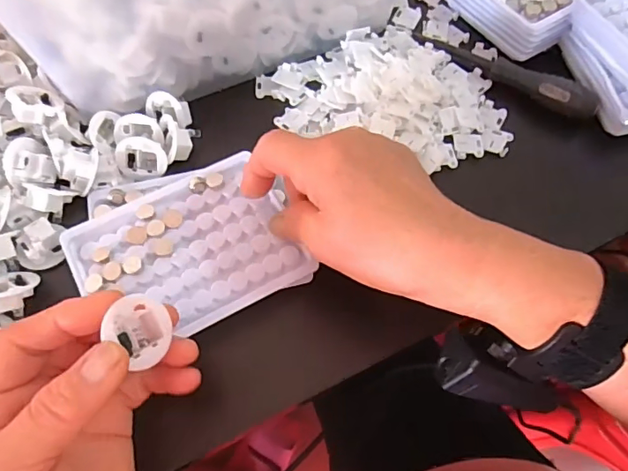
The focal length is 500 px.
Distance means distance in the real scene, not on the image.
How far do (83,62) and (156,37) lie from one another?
0.06m

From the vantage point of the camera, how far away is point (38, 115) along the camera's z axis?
1.080ft

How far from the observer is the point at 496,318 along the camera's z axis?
0.24 m

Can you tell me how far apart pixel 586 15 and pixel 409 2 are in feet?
0.45

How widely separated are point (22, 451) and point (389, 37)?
36.4 cm

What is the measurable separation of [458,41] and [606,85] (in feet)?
0.38

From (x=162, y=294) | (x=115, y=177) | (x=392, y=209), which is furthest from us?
(x=115, y=177)

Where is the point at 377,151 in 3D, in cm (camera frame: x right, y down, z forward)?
(3.1, -4.1, 24.5)

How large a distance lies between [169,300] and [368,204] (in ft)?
0.44

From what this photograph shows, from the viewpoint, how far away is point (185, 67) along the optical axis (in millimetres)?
356

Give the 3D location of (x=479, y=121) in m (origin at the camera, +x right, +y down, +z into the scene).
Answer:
(0.120, -0.083, 0.365)

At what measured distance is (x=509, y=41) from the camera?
0.39 metres

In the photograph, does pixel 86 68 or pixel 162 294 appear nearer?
pixel 162 294

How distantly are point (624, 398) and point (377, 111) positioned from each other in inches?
8.85

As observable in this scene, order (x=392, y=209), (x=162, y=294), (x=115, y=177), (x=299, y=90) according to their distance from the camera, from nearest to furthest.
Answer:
(x=392, y=209) < (x=162, y=294) < (x=115, y=177) < (x=299, y=90)

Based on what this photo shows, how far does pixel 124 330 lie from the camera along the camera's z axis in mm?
225

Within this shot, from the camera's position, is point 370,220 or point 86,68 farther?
point 86,68

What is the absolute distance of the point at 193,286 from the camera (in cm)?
29.7

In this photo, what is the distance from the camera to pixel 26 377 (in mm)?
215

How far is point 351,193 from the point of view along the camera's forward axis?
0.23 m

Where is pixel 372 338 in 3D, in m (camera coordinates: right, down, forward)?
(0.036, 0.062, 0.305)

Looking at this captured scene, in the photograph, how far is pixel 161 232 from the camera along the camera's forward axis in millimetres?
307
